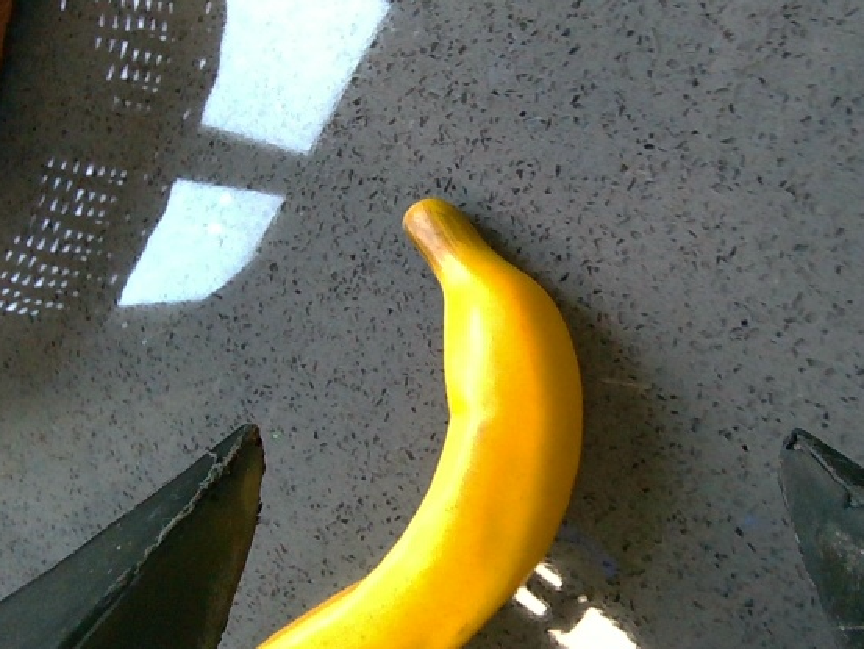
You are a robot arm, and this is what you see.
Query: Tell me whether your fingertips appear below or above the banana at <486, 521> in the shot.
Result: above
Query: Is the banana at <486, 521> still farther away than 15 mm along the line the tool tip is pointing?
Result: yep
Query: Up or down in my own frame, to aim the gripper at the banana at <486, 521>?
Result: down
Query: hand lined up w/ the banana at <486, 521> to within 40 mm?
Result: nope
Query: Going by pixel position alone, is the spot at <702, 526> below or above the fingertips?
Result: below
